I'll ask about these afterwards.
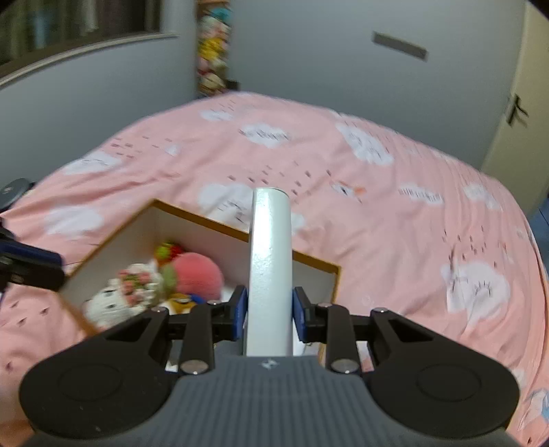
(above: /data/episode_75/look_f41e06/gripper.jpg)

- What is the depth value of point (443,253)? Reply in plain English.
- 45 cm from the camera.
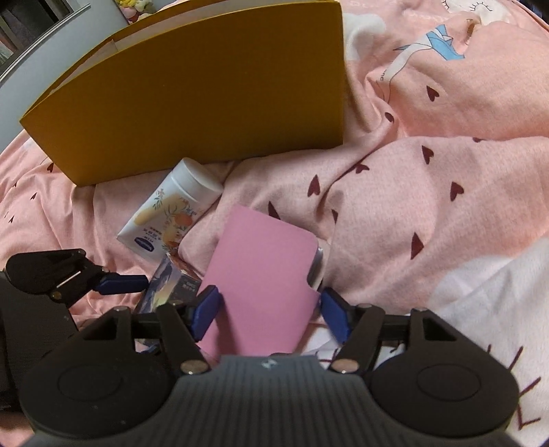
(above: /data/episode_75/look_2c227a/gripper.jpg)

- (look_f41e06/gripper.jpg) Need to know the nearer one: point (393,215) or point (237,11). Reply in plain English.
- Point (393,215) is in front.
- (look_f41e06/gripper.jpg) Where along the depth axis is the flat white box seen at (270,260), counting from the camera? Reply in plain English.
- 13 cm.
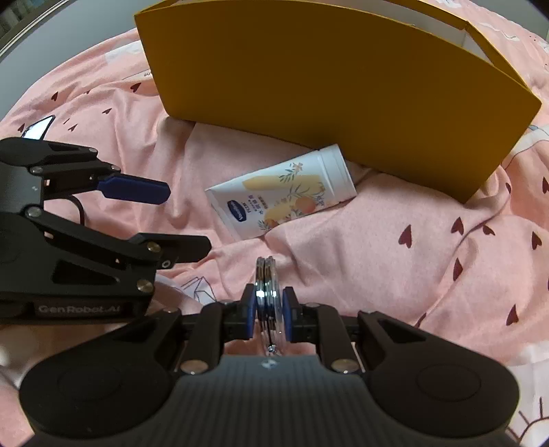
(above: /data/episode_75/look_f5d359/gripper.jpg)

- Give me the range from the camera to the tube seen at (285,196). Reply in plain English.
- It's about 19 cm away.
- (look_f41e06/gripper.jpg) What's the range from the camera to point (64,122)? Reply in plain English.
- About 102 cm from the camera.
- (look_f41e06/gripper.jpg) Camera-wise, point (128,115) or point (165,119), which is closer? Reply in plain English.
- It's point (165,119).
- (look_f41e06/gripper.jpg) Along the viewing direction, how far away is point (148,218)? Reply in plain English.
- Estimated at 36 cm.
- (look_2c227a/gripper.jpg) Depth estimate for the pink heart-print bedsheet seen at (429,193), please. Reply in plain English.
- It's about 12 cm away.
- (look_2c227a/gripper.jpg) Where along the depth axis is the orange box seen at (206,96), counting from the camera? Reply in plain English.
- The orange box seen at (206,96) sits about 15 cm away.
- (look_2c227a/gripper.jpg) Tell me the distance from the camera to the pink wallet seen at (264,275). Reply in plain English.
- Approximately 13 cm.
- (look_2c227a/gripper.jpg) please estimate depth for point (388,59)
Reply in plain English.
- 20 cm or so.
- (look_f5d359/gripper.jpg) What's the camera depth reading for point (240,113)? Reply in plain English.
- I'd say 19 cm.
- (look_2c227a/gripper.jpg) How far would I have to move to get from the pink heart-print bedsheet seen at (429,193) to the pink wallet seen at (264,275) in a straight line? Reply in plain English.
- I'd say 10 cm.
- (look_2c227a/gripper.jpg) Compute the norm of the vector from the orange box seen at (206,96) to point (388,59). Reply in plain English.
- That's roughly 19 cm.
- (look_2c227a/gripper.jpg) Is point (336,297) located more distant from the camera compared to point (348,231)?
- No.
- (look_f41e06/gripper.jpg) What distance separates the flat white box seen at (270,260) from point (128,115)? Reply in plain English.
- Somewhere around 186 cm.
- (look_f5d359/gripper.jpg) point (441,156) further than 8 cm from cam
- Yes.
